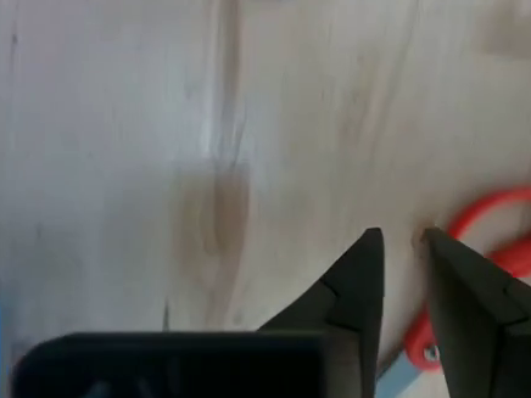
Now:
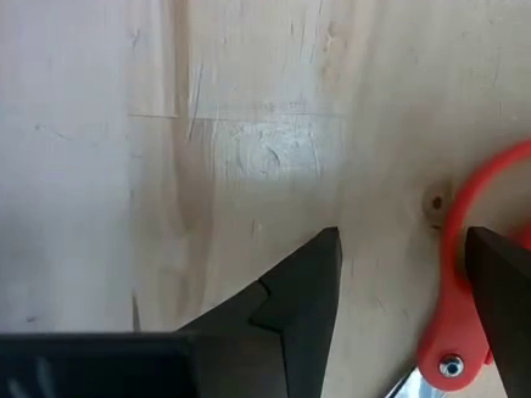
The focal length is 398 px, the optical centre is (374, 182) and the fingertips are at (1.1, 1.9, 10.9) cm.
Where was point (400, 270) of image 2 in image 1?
[399, 285]
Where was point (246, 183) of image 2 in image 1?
[275, 213]
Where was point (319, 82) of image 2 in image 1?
[341, 136]
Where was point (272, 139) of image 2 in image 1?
[298, 179]
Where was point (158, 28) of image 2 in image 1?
[212, 83]
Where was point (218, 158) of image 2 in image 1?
[252, 192]
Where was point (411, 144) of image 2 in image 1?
[408, 191]
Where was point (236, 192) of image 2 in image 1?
[266, 220]
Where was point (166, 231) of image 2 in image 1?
[201, 250]
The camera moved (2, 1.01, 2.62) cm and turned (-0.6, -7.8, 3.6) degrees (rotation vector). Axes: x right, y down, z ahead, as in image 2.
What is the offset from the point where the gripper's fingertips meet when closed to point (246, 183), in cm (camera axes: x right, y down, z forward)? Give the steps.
Same point in image 1: (275, 213)
Lens distortion: small
Corrected for the turn = (275, 213) rotated by (0.6, 7.8, -3.6) degrees = (333, 212)
Parallax in x = 333 - 246 = 87 px
Pixels from centre = 333 - 374 = -41 px
Depth = (focal length · move right - pixels from centre · move ahead) / parallax = (398 · 2 - (-41) · 2.62) / 87 = (796 - (-107.42)) / 87 = 903.42 / 87 = 10.4 cm
Right of the camera = (x - centre x) · depth / focal length = (246 - 374) · 10.4 / 398 = -3.3 cm
Down from the camera = (y - centre y) · depth / focal length = (183 - 182) · 10.4 / 398 = 0.0 cm
From the fingertips = (right, down, depth) - fingertips = (-3.3, 0.0, 10.4) - (1.1, 1.9, 10.9) = (-4.4, -1.9, -0.5) cm
Between the fingers? no
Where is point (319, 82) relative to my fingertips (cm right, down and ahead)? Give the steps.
Same point in image 1: (341, 136)
Lens distortion: small
Corrected for the turn = (341, 136) rotated by (0.6, 7.8, -3.6) degrees = (392, 132)
Parallax in x = 392 - 319 = 73 px
Pixels from centre = 392 - 374 = 18 px
Depth = (focal length · move right - pixels from centre · move ahead) / parallax = (398 · 2 - 18 · 2.62) / 73 = (796 - 47.16) / 73 = 748.84 / 73 = 10.3 cm
Right of the camera = (x - centre x) · depth / focal length = (319 - 374) · 10.3 / 398 = -1.4 cm
Down from the camera = (y - centre y) · depth / focal length = (82 - 182) · 10.3 / 398 = -2.6 cm
From the fingertips = (right, down, depth) - fingertips = (-1.4, -2.6, 10.3) - (1.1, 1.9, 10.9) = (-2.5, -4.5, -0.6) cm
Between the fingers? no
